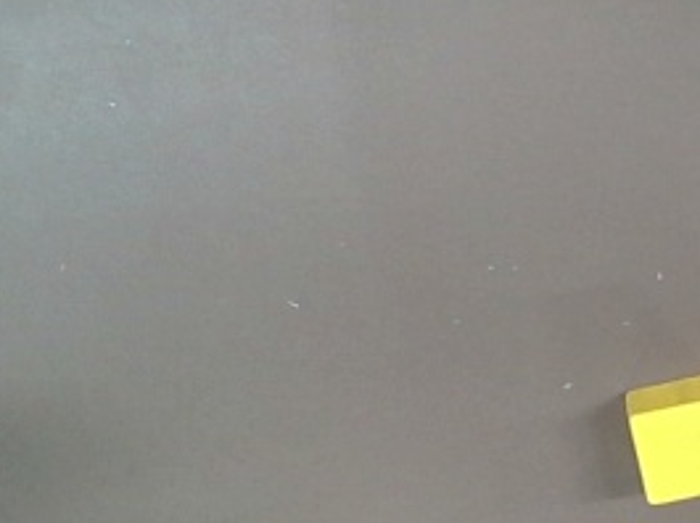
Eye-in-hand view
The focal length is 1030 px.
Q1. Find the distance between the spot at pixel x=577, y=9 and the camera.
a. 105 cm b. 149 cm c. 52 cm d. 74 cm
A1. c

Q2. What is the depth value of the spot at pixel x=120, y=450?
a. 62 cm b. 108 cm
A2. a

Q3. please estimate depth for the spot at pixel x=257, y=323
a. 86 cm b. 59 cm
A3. b

